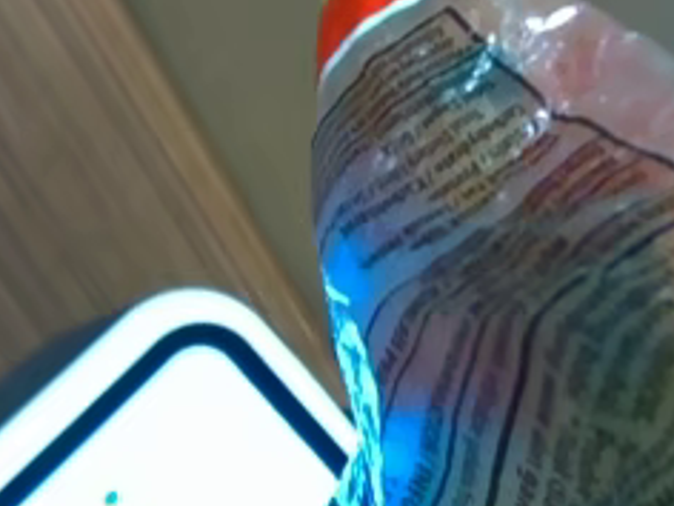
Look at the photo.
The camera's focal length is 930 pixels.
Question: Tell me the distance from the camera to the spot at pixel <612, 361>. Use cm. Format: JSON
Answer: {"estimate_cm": 6.7}

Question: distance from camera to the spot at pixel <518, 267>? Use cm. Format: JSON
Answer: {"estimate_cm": 7.7}

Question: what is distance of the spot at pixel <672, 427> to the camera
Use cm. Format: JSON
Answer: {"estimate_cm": 6.1}

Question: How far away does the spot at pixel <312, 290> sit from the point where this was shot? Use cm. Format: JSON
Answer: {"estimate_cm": 36.4}

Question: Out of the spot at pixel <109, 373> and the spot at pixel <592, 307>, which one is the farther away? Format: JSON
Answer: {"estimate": "spot at pixel <109, 373>"}

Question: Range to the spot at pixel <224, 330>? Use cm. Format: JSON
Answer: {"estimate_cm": 23.3}

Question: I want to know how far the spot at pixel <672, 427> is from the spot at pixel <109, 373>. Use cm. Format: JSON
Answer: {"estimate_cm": 17.3}

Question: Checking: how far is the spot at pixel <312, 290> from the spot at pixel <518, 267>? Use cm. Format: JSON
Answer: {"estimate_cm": 28.8}

